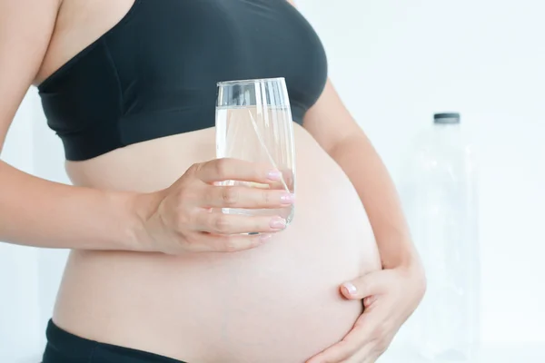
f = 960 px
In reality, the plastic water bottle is 0.075 m wide.
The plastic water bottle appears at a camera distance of 1.167 m.
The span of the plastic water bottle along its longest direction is 0.300 m.
